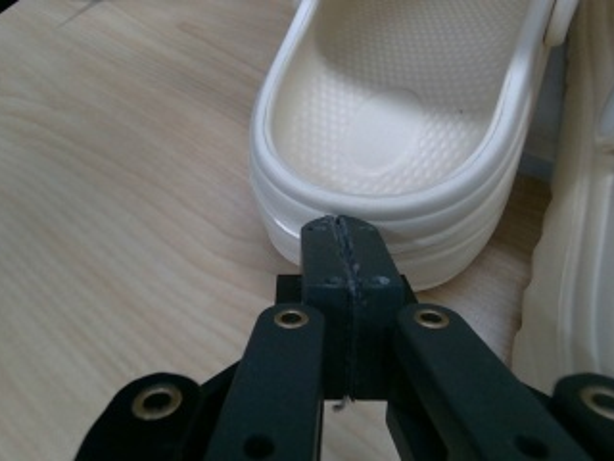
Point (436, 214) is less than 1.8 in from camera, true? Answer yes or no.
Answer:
No.
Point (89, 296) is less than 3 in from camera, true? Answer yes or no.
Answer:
No.
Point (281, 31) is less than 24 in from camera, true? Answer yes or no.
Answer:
Yes.
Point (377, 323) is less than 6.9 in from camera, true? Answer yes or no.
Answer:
Yes.
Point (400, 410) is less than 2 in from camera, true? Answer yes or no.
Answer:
No.
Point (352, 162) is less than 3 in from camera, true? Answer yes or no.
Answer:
No.
